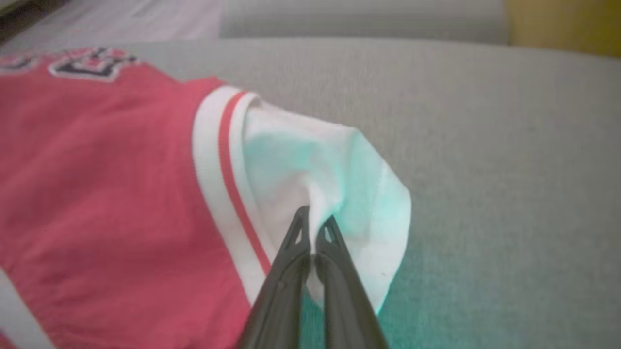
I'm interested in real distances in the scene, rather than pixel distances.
The straight-line distance between pixel (67, 20) and pixel (449, 202) is 244.4 cm.
Of pixel (67, 20) and pixel (449, 202), the one with the larger depth is pixel (67, 20).
The front-to-back separation from pixel (532, 196) back to pixel (476, 48) is 9.5 cm.
Pixel (129, 29) is at a depth of 125.9 cm.
Along the camera's viewing axis, pixel (529, 217) is 13.0 cm out.
The camera sees pixel (167, 33) at a depth of 118.4 cm.
